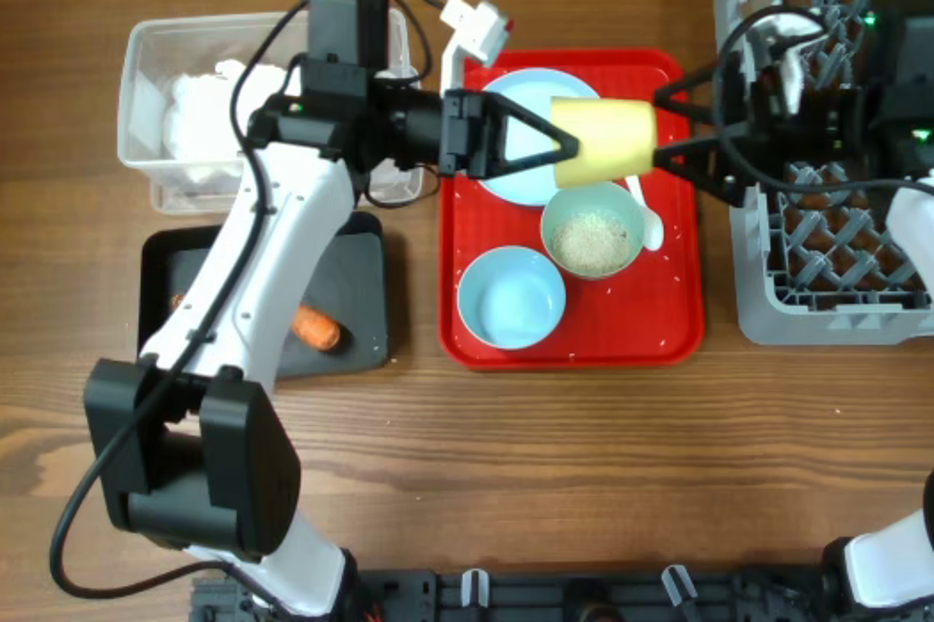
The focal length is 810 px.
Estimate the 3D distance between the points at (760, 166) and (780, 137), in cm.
2.8
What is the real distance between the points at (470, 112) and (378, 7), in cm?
10.4
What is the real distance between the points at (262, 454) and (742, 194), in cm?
39.0
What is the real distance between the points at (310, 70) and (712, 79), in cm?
32.7
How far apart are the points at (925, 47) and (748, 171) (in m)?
0.148
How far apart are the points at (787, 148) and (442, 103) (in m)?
0.260
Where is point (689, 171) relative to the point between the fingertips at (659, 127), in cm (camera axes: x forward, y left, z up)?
-3.8, -1.9, -4.3
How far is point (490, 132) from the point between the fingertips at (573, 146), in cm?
6.7
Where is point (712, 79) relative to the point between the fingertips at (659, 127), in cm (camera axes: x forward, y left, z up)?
2.1, -4.8, 4.5
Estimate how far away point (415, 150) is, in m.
0.628
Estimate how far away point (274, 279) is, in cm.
48.1
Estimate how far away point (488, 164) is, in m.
0.628
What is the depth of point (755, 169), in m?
0.605
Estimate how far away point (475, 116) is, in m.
0.598
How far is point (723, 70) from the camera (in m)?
0.683
